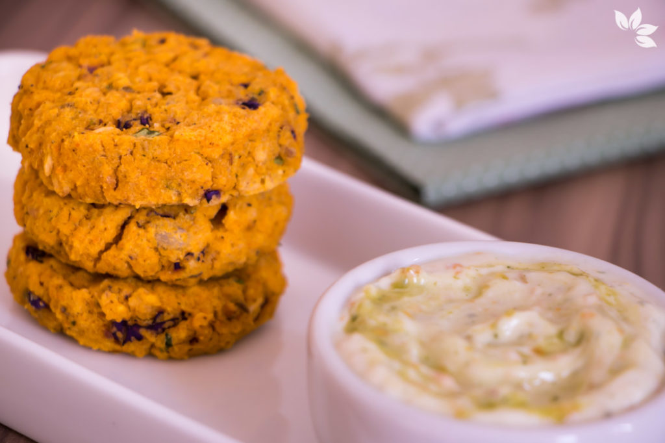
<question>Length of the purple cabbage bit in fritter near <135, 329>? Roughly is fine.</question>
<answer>~18 millimetres</answer>
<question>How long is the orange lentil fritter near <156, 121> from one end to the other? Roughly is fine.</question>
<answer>~67 millimetres</answer>
